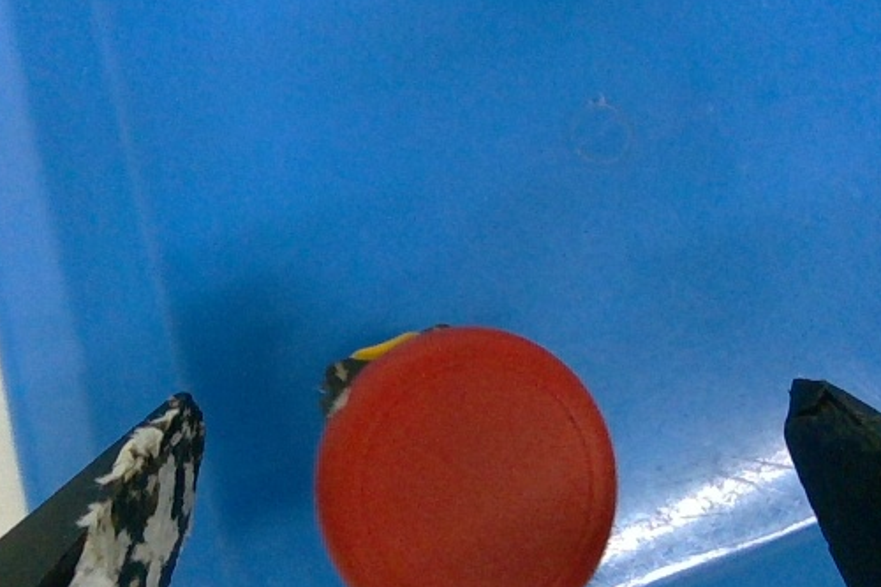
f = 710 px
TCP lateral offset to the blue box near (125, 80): 80 millimetres to the left.
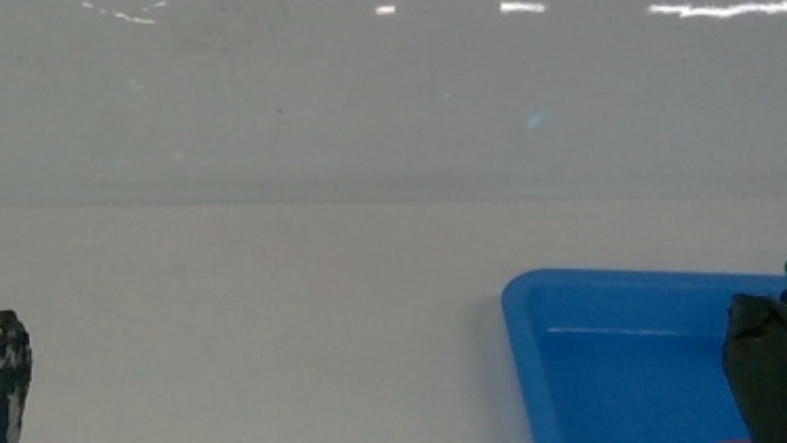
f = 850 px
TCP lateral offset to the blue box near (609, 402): 150 millimetres to the right.
